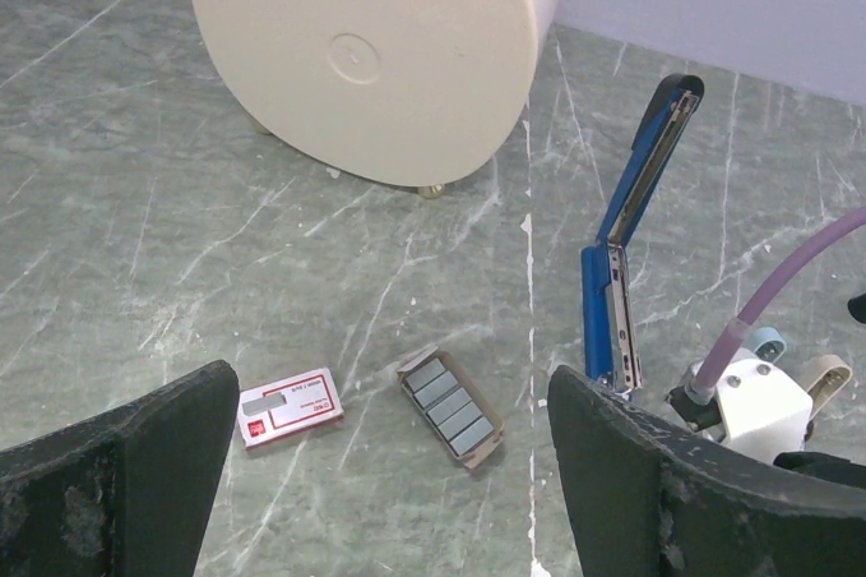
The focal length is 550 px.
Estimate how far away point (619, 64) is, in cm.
62.2
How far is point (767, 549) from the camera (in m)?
0.06
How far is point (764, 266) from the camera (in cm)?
54.3
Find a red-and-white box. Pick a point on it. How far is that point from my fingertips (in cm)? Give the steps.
Where the fingertips would meet: at (390, 374), depth ≈ 14.9 cm
Red-and-white box: at (291, 407), depth ≈ 37.2 cm
Forward = object depth - fingertip depth = 37.2 - 14.9 = 22.3 cm
Right of the fingertips ≈ -7.6 cm
Down from the fingertips ≈ 4.9 cm
Distance = sqrt(forward^2 + right^2 + down^2) = sqrt(22.3^2 + (-7.6)^2 + 4.9^2) = 24.1 cm
